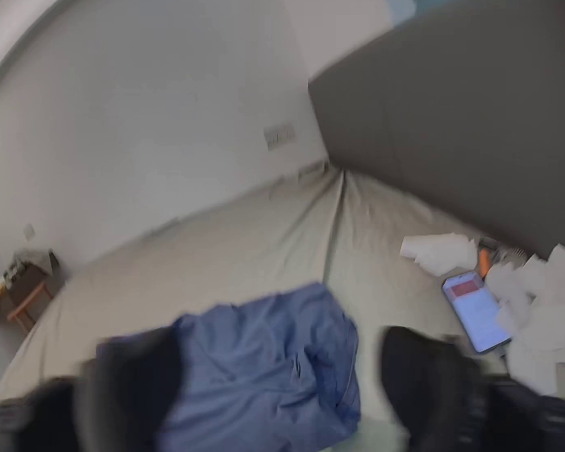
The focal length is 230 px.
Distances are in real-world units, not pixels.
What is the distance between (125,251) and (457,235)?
66.06 inches

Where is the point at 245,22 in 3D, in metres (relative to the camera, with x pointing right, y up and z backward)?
(-0.217, 1.191, -1.000)

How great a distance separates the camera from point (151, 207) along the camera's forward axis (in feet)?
4.436

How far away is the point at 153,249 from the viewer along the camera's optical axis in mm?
1129

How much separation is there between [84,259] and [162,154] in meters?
1.113

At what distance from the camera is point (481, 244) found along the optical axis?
15.16 inches

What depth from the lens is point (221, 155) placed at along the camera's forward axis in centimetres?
130.7

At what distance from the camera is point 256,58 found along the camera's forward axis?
110.5cm

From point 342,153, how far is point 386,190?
0.406m

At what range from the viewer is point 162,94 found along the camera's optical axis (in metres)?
1.105

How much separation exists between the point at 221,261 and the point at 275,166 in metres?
0.802

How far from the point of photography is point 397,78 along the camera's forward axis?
0.477 m

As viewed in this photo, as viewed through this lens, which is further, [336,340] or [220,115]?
[220,115]

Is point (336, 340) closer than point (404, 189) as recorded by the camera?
Yes

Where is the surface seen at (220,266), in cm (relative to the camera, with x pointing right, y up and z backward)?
(-20.1, -13.3, -72.6)

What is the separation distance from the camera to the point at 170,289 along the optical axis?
0.697 metres

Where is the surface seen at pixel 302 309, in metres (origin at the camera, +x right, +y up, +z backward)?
(0.040, -0.164, -0.437)

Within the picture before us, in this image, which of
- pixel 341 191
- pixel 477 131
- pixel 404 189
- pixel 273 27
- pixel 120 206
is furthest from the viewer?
pixel 120 206

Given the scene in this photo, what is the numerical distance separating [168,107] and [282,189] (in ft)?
2.765

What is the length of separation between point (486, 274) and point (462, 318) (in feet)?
0.371

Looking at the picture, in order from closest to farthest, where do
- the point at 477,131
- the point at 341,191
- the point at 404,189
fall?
the point at 477,131 → the point at 404,189 → the point at 341,191

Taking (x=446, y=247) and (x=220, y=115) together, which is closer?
(x=446, y=247)

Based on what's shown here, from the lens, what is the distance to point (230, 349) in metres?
0.413
